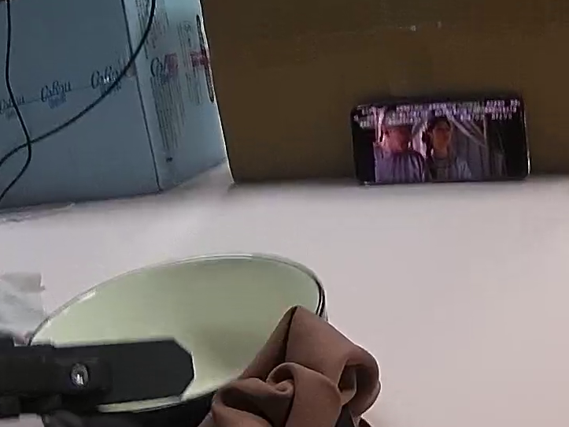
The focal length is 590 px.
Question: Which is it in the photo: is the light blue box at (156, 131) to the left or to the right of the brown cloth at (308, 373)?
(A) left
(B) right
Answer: A

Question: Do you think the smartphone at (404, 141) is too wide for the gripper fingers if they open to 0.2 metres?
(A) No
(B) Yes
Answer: A

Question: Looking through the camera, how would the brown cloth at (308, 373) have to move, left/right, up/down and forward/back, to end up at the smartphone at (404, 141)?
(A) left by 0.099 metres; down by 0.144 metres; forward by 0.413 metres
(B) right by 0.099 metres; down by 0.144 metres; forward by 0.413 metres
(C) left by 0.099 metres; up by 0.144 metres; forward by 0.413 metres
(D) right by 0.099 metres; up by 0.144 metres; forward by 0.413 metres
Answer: D

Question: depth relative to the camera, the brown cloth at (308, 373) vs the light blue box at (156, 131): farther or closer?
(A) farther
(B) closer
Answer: B

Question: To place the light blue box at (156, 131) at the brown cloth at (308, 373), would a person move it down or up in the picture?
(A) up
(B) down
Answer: B

